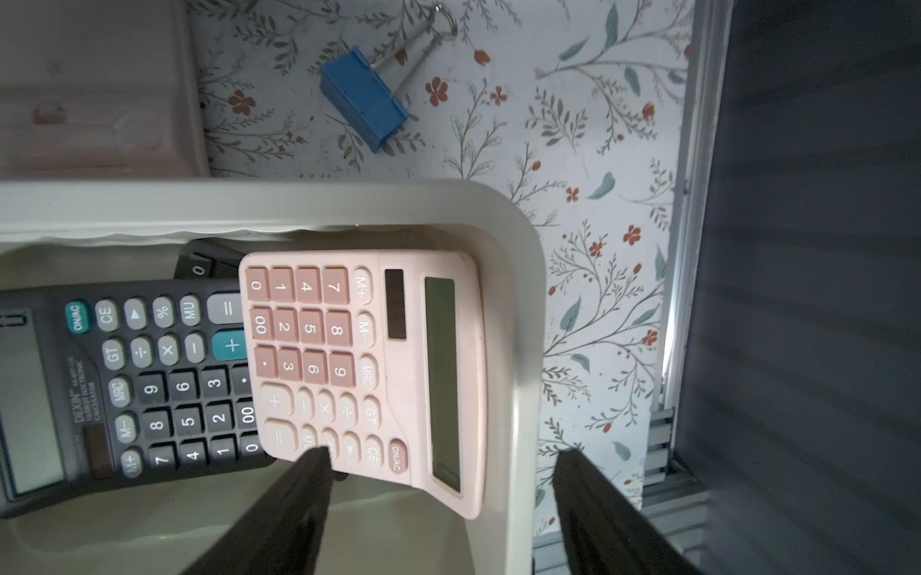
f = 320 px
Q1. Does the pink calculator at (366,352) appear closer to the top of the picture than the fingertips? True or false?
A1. True.

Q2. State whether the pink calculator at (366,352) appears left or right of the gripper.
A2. Left.

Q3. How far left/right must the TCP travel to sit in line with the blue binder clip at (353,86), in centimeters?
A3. 6.1 cm left.

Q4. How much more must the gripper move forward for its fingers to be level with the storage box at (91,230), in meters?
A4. 0.020 m.

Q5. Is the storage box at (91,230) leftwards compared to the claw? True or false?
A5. True.

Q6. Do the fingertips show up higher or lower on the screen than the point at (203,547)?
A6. Higher.

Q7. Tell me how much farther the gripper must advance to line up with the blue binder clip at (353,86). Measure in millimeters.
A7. 171 mm.

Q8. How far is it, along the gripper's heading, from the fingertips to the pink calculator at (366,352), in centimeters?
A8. 7.4 cm.

